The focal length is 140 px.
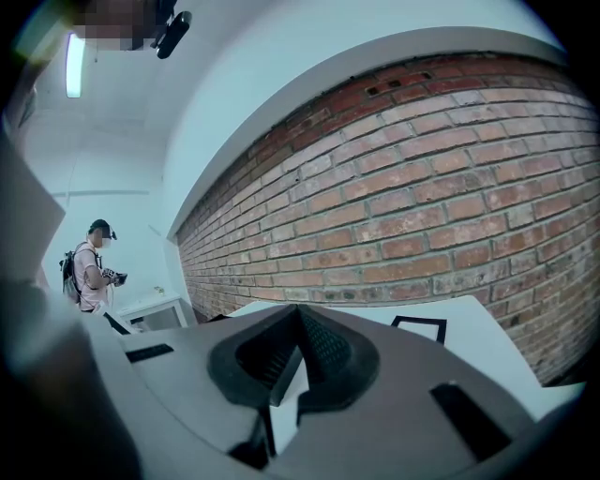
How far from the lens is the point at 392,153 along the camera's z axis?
0.971 feet

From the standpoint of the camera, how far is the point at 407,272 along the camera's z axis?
0.999 ft

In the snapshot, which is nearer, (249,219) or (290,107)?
(290,107)

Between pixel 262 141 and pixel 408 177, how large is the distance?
0.57 metres

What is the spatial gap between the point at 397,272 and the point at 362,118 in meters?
0.44

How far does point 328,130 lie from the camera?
37.9cm

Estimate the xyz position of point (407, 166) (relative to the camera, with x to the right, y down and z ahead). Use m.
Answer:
(0.262, -0.178, 0.281)

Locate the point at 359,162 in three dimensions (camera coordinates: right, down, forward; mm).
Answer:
(159, -207, 346)

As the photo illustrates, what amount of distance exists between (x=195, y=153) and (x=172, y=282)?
5.408 feet

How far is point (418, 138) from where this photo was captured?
0.25 meters

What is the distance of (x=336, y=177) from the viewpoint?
1.271 ft

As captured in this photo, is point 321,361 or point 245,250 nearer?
point 321,361

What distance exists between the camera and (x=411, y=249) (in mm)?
298

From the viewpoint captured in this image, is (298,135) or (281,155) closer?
(298,135)

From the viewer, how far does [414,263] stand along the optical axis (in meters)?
0.29

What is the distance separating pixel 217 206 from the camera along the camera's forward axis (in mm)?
775

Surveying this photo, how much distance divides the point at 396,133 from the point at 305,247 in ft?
1.40

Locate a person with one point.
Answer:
[92, 268]
